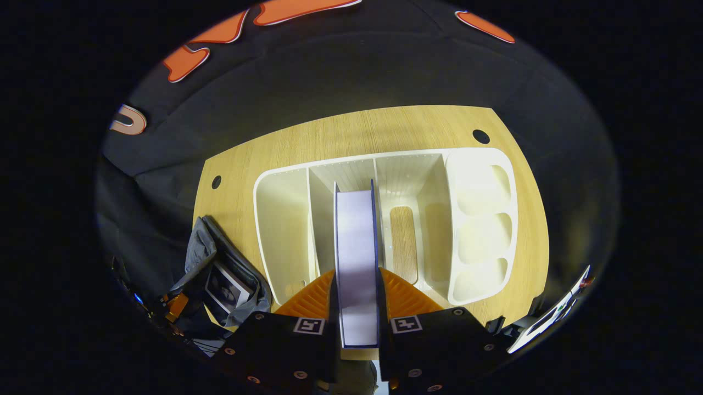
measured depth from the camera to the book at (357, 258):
13 centimetres
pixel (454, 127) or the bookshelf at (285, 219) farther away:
pixel (454, 127)
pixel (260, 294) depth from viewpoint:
33 centimetres
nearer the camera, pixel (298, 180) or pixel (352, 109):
pixel (298, 180)
